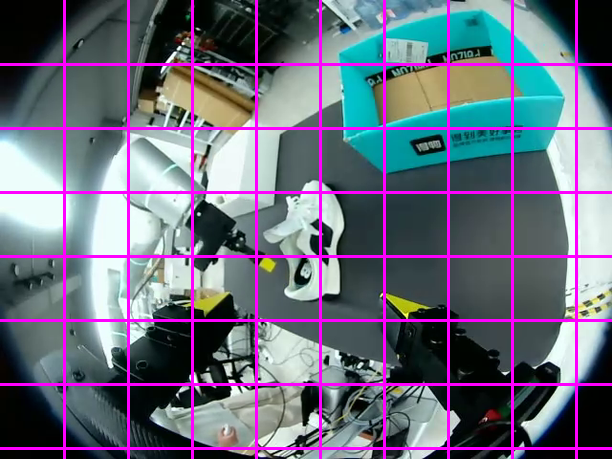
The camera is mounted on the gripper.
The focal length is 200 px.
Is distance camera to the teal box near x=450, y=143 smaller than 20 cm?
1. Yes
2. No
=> 2.
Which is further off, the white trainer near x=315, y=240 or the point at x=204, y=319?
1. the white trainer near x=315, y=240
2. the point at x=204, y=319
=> 1.
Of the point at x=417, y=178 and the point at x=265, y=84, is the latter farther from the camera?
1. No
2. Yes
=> 2.
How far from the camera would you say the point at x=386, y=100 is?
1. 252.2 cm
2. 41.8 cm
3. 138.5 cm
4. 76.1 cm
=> 2.
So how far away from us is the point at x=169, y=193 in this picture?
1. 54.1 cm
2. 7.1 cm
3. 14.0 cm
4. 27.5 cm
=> 4.
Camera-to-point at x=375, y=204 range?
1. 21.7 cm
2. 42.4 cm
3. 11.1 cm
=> 2.
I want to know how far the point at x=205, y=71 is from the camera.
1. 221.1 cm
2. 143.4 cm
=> 1.
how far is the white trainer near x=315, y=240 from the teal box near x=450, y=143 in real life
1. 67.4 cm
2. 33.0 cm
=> 2.
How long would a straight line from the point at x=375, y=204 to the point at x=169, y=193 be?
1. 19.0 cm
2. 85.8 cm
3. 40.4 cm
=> 3.
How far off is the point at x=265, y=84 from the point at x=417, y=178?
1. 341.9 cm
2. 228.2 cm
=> 1.
